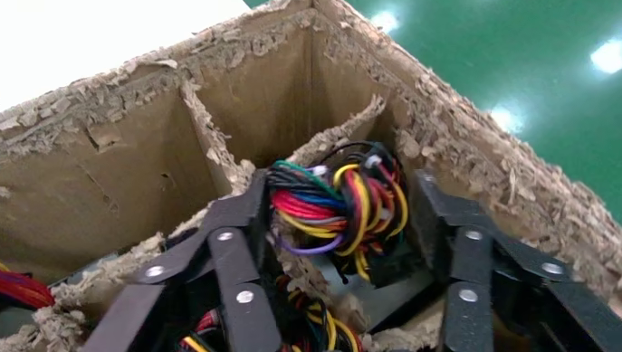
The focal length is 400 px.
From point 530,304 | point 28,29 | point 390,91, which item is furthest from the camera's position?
point 28,29

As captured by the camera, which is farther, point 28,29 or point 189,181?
point 28,29

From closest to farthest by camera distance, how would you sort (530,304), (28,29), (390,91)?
(530,304) → (390,91) → (28,29)

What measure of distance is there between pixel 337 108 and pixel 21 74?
0.53 meters

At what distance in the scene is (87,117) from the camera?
7.71 inches

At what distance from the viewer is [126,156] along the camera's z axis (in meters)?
0.23

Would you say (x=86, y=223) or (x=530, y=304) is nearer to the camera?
(x=530, y=304)

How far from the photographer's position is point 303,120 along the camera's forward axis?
291 mm

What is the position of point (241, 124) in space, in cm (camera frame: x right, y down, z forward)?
(-4.6, -3.4, 25.9)

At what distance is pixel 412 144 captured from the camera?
20.5 cm

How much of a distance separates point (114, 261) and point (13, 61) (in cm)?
57.5

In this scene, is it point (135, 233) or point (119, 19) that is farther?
point (119, 19)

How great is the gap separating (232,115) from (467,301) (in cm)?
19.6

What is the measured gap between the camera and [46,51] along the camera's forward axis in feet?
1.92

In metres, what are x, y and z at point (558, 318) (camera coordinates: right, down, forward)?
(0.055, 0.032, 0.087)

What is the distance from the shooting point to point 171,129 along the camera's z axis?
0.23 meters

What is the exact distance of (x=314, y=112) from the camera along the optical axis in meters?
0.28

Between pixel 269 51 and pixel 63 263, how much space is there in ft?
0.62

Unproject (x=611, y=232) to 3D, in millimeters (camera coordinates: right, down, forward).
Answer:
(117, 22, 151)

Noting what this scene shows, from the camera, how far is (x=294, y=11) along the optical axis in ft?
0.74

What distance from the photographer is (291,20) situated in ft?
0.75

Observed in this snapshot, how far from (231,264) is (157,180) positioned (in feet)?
0.57

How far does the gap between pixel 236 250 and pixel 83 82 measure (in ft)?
0.45
